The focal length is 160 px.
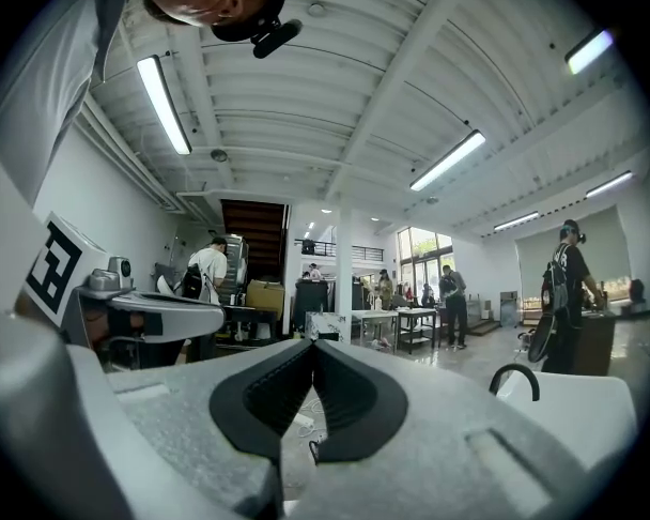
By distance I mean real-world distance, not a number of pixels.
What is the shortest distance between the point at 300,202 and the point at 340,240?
0.970 m

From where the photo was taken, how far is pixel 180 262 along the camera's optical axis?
10.289 ft

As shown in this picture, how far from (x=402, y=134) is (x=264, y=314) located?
2.723 m

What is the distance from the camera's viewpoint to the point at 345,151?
1813mm

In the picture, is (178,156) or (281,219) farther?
(281,219)

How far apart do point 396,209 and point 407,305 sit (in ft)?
7.125

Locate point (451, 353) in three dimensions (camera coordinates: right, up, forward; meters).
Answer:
(2.271, -1.648, 2.244)

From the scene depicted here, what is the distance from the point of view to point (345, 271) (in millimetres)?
2647

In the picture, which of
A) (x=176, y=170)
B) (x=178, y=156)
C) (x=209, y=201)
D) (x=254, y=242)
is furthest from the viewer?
(x=254, y=242)

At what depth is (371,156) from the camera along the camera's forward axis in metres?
1.978

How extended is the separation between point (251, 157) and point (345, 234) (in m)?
1.929

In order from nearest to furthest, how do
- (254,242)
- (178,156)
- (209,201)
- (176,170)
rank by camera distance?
1. (178,156)
2. (176,170)
3. (209,201)
4. (254,242)

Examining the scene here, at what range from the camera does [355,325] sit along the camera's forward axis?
286.1cm

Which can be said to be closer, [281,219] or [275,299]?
[275,299]

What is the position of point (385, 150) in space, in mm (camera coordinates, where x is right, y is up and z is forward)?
(811, 1438, 1835)

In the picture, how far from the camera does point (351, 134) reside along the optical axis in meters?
1.637

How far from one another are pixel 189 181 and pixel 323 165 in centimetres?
234.8

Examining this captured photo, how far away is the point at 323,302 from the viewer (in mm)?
2770

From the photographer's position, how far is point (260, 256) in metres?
3.776

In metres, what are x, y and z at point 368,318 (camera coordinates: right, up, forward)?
(0.674, -0.899, 2.385)

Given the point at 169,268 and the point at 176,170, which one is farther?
the point at 169,268

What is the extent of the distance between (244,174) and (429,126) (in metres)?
2.695

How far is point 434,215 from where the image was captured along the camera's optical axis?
3.397m
